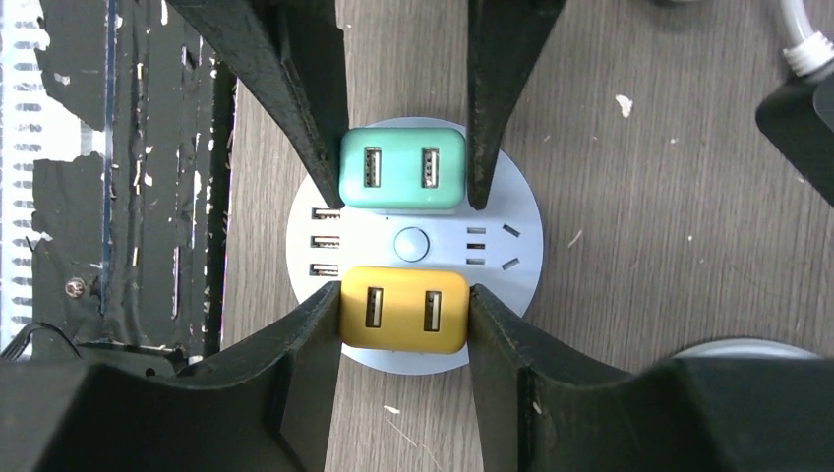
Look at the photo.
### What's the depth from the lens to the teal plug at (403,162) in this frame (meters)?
Roughly 0.131 meters from the viewpoint.

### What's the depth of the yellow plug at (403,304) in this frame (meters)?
Roughly 0.129 meters from the viewpoint.

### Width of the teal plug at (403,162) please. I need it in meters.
Probably around 0.025 meters.

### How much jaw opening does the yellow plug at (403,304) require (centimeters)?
Approximately 2.5 centimeters.

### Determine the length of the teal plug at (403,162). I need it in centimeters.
It comes to about 3.8 centimeters.

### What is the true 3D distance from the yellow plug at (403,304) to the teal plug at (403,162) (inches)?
They're about 1.7 inches apart.

